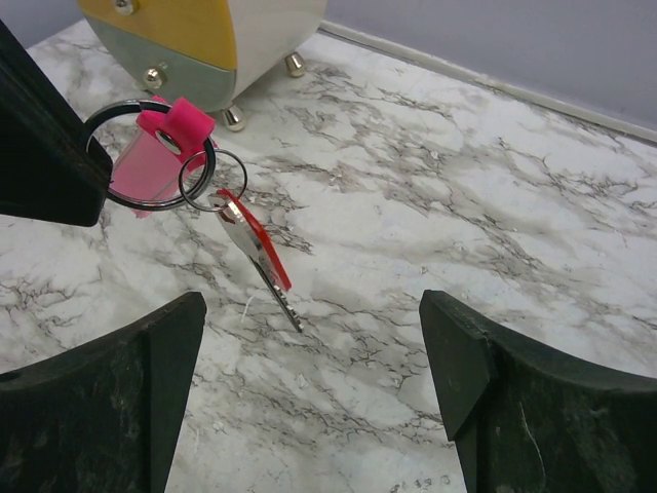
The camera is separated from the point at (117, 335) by 9.9cm.
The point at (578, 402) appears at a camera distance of 5.8cm.
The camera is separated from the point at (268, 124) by 48.0cm.
